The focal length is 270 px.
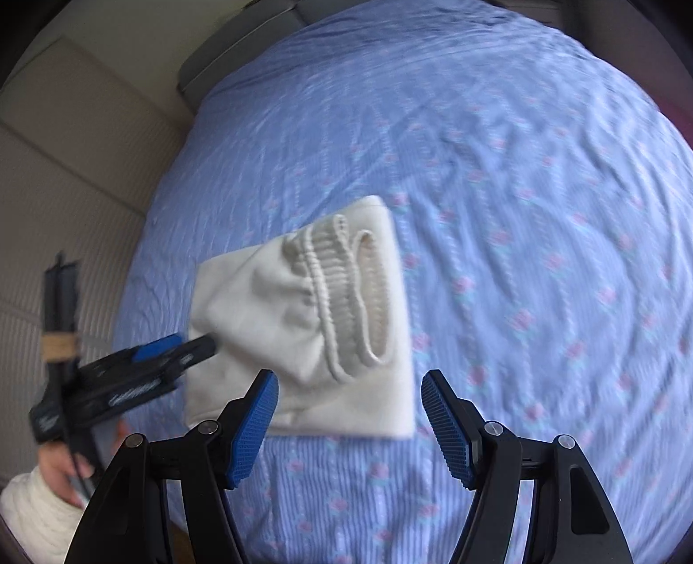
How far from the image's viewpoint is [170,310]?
0.495 metres

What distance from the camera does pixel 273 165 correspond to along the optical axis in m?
0.484

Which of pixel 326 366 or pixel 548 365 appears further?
pixel 326 366

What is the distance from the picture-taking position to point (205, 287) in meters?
0.376

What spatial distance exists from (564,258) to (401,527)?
301 millimetres

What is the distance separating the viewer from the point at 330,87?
0.537 m

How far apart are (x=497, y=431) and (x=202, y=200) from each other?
727 mm

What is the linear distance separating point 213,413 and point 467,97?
603 millimetres

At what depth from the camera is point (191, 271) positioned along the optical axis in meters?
0.493

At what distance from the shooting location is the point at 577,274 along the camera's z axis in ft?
0.612

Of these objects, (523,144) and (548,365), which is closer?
(548,365)

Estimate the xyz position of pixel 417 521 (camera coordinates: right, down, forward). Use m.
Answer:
(0.065, 0.219, 0.171)

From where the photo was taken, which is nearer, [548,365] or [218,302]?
[548,365]

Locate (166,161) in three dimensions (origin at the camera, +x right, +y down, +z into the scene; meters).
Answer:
(-1.385, -0.948, 1.616)

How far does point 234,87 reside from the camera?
0.989 meters

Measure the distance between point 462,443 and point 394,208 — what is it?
28.0cm

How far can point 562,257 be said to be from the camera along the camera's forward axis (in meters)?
0.199

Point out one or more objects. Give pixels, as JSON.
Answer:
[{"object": "waistband", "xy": [344, 287]}, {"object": "pants", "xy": [309, 332]}, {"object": "cream knitted sleeve", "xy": [30, 518]}]
